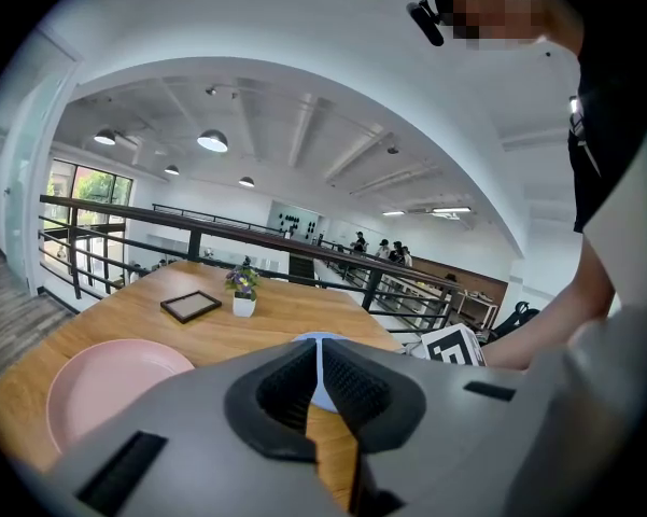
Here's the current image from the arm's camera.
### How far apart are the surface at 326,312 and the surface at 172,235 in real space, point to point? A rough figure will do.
Approximately 6024 mm

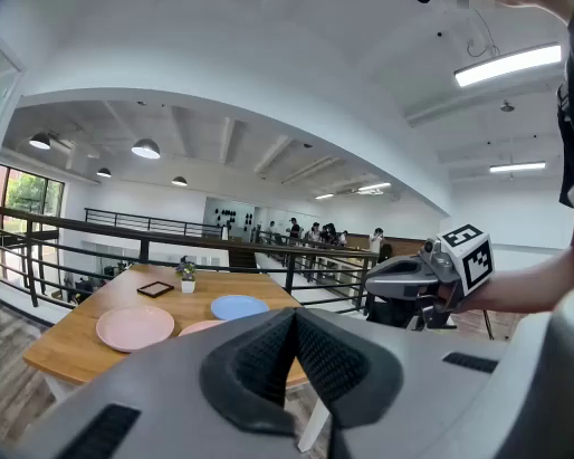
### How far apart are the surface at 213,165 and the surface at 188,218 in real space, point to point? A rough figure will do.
Approximately 2028 mm

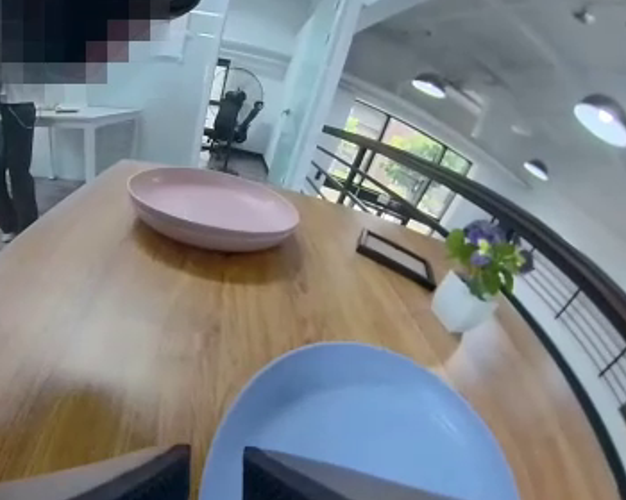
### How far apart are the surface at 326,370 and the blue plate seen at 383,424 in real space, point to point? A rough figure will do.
Approximately 64 mm

